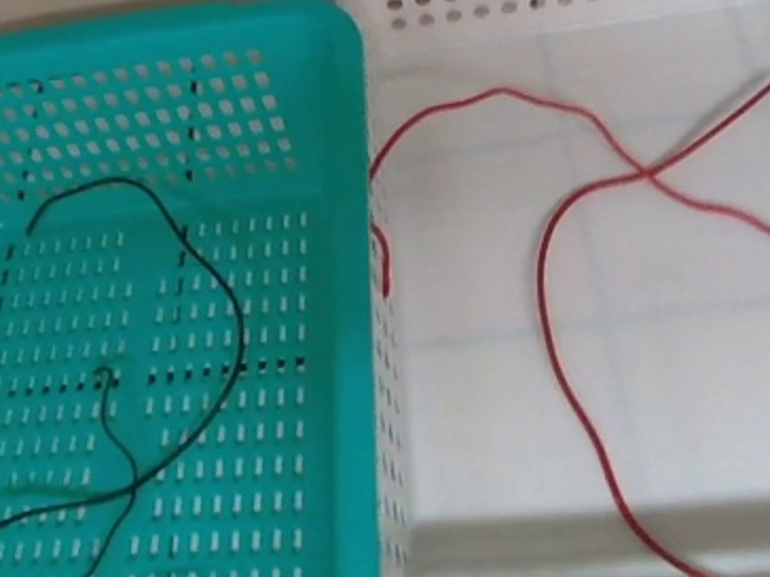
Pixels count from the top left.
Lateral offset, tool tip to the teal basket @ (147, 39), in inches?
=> left 3.9 inches
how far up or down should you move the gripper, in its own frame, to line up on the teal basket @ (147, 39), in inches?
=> down 1.3 inches
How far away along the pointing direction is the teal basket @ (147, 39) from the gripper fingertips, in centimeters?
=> 29.0 centimeters
